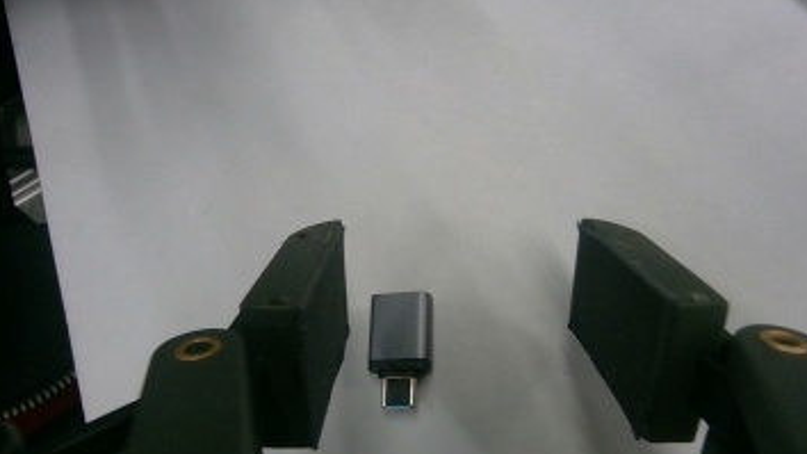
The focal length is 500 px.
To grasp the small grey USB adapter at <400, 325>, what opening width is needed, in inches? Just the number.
0.6
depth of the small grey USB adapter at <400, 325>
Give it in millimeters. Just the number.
114
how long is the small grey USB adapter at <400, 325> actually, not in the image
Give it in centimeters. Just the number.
2.6
